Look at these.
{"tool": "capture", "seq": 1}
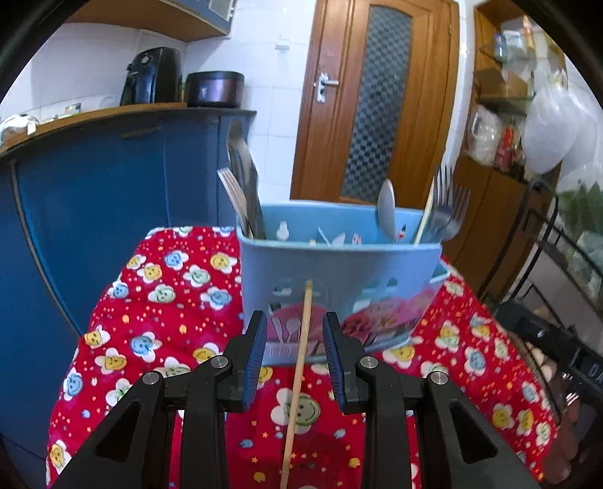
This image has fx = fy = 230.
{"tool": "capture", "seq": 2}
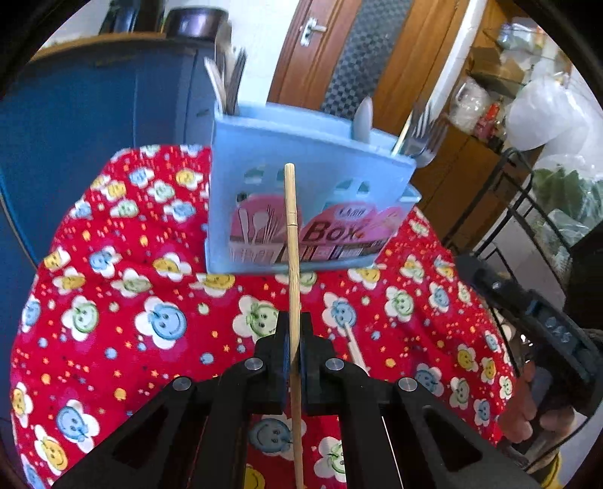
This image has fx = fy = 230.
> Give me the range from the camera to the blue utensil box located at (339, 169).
Looks like 141 mm.
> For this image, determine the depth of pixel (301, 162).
131 mm or so.
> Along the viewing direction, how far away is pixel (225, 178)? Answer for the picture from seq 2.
131 mm.
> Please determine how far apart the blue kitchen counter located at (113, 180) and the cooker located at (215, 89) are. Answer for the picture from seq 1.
Approximately 751 mm.
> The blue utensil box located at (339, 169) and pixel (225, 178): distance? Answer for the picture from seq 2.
Best guess: 72 mm.
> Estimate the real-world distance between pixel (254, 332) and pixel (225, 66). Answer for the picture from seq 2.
Around 189 mm.
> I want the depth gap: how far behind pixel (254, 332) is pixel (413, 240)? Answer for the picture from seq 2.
Estimated 174 mm.
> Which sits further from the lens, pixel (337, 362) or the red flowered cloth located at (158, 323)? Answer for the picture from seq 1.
The red flowered cloth located at (158, 323), by depth.
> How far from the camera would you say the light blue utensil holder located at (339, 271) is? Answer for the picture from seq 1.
It's roughly 141 mm from the lens.
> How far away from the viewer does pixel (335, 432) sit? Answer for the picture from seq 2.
Estimated at 130 mm.
